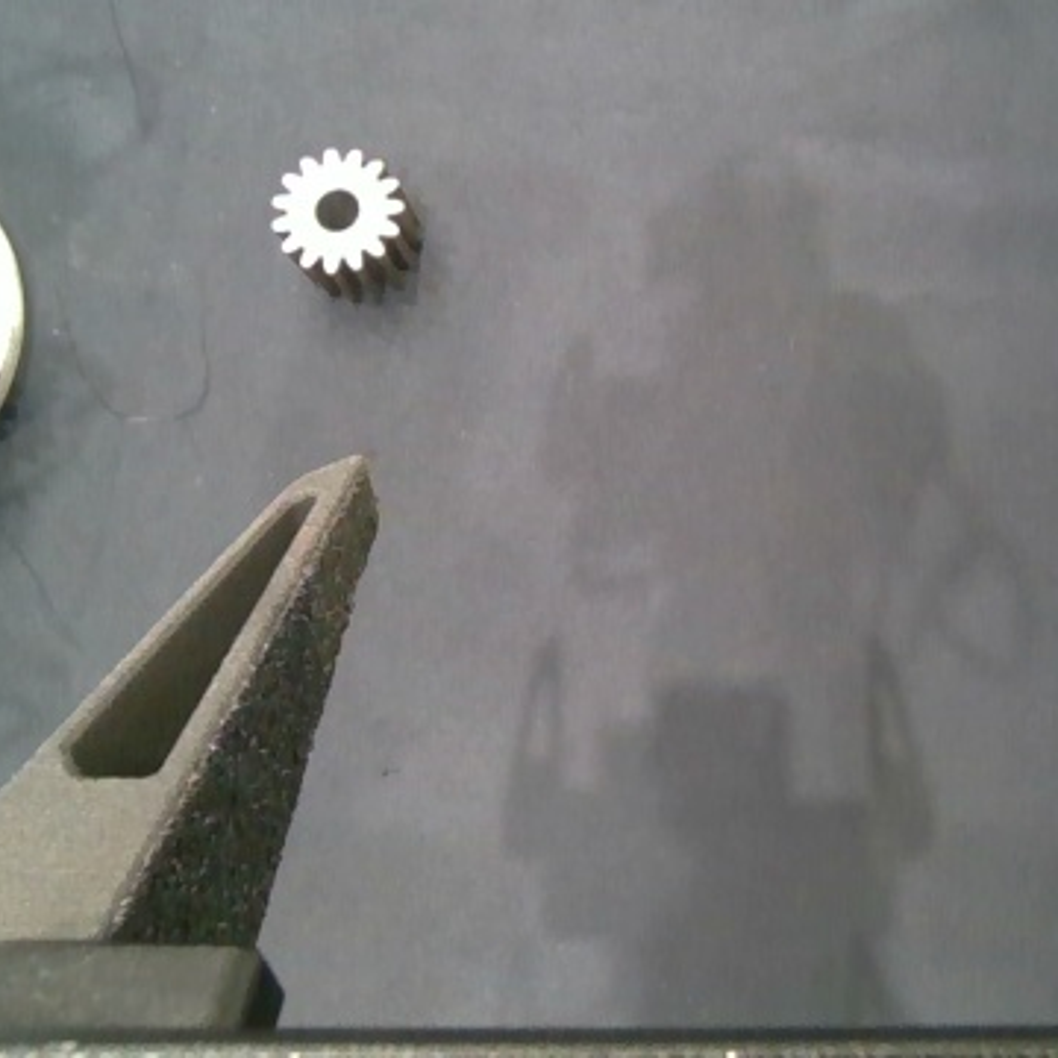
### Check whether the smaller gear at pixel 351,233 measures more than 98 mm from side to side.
no

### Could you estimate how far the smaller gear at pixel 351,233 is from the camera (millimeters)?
roughly 300 mm

